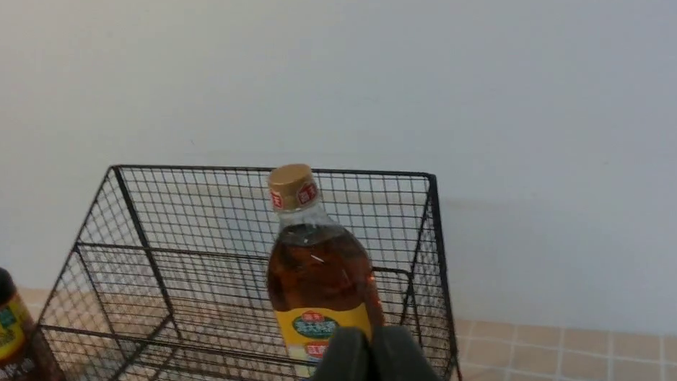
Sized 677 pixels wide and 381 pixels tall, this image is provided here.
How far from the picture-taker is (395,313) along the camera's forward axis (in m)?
0.72

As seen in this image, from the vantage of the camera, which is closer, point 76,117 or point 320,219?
point 320,219

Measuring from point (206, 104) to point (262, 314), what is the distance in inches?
11.36

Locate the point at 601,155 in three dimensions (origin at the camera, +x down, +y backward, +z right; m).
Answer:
(-0.032, -0.602, 0.242)

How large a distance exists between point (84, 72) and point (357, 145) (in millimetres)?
327

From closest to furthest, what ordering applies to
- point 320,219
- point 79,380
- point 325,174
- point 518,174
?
point 320,219 < point 518,174 < point 325,174 < point 79,380

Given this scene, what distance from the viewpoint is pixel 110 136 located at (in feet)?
2.60

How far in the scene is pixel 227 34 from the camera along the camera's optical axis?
0.67 m

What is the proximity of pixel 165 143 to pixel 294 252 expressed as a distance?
1.146 feet

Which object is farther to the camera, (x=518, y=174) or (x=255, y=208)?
(x=255, y=208)

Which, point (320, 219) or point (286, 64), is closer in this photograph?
point (320, 219)

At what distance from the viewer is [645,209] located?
2.019 ft

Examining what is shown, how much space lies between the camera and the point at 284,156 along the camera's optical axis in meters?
0.73

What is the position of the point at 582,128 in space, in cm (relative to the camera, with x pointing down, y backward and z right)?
(-5.7, -59.6, 22.2)

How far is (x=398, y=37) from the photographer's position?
61.0cm

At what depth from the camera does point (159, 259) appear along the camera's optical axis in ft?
2.84

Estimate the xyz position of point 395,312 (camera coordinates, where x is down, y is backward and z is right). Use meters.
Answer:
(0.137, -0.726, 0.063)

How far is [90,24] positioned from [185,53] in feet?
0.37

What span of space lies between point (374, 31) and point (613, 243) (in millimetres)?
314

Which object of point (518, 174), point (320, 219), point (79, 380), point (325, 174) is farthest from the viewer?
point (79, 380)

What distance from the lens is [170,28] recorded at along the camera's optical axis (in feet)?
2.25

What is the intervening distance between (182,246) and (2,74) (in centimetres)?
29.5

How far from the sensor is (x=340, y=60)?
64.2 centimetres
